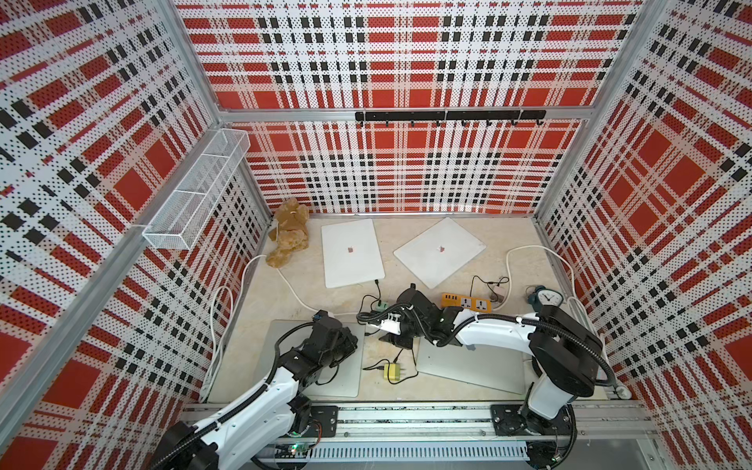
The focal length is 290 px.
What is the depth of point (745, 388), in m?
0.552
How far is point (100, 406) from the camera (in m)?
0.559
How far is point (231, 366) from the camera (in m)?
0.847
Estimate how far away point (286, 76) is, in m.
0.836
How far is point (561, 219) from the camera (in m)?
1.128
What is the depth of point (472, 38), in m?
0.771
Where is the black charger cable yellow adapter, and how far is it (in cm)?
(392, 371), 80.9 cm
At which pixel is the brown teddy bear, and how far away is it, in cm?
(290, 233), 97.1 cm
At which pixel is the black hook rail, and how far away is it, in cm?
(463, 116), 90.6 cm
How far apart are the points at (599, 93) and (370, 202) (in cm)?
87.0
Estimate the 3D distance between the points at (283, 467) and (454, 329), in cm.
53.7
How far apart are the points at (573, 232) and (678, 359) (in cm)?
49.6
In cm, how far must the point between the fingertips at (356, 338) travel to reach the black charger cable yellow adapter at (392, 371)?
14.2
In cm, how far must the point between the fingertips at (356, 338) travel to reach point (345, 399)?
16.2
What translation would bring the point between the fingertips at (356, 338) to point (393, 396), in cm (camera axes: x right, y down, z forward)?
11.0, 13.5, -6.9
